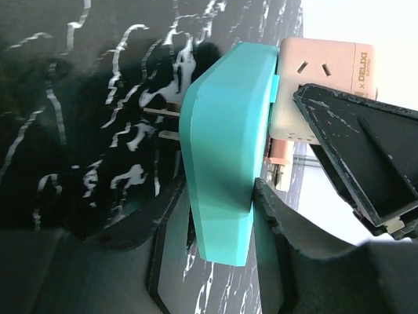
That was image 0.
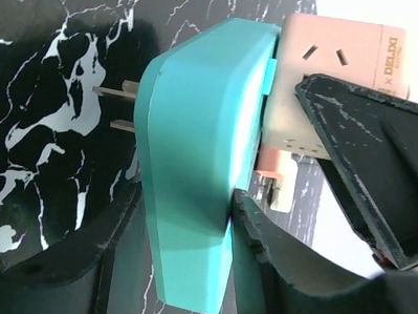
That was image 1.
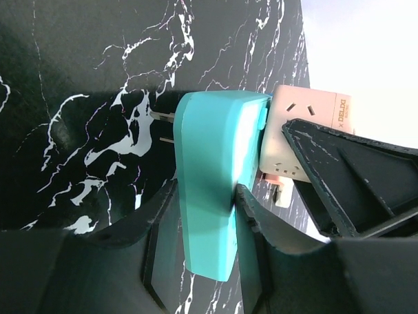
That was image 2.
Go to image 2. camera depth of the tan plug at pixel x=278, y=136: 17.9cm
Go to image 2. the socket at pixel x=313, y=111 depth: 17.7cm
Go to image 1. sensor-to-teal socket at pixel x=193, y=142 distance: 11.4cm
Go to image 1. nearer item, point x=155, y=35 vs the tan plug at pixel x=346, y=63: the tan plug at pixel x=346, y=63
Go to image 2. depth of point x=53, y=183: 11.9cm
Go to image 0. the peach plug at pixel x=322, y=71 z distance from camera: 16.5cm
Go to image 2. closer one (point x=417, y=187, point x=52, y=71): point x=52, y=71
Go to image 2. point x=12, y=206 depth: 10.5cm
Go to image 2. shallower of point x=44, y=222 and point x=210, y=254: point x=44, y=222
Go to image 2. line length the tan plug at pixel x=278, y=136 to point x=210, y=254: 8.8cm
